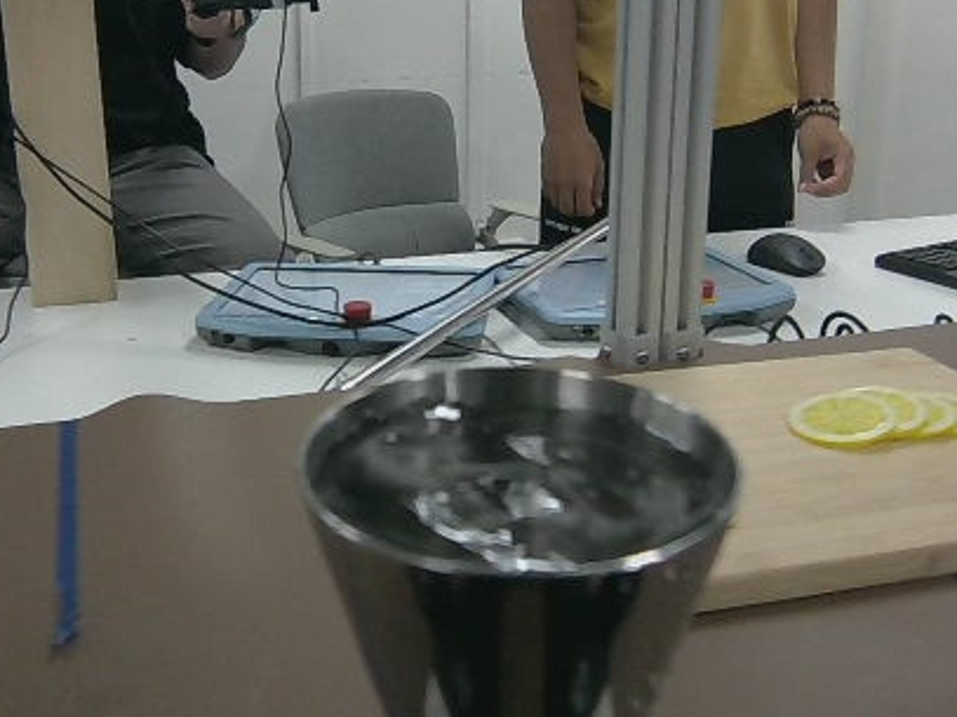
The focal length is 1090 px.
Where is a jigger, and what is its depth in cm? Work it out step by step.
Location: (499, 666)
Edges: (339, 591), (699, 591)
Span in pixels = 699 − 339 = 360 px
Actual span ≈ 5.3 cm
Distance = focal length × actual span / span in pixels = 1090 × 5.3 / 360 = 16.0 cm
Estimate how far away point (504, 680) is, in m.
0.151
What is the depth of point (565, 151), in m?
1.493
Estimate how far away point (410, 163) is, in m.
2.327
